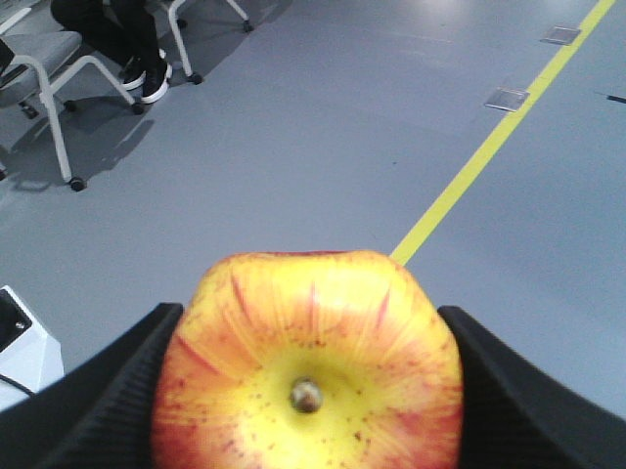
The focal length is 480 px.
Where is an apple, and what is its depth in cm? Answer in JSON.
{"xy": [309, 361], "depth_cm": 9.8}
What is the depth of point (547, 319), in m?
1.20
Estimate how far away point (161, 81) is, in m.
2.44
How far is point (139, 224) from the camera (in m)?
1.84
